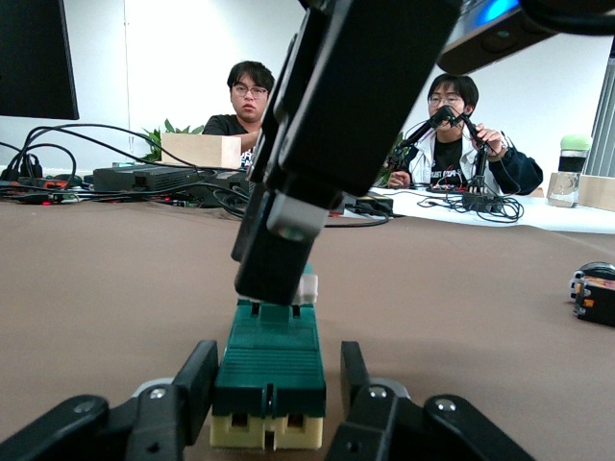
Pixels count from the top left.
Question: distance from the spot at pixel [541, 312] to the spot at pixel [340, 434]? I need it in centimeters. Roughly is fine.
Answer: 28 centimeters

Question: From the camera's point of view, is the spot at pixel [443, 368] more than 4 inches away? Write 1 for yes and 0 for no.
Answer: 1

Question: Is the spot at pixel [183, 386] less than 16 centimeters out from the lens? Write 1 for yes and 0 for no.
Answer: 1

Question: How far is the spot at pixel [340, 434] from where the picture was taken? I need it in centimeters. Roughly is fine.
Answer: 9 centimeters

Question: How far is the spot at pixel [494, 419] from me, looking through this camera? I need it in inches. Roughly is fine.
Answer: 7 inches

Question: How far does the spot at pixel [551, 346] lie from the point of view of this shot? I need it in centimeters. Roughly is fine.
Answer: 25 centimeters

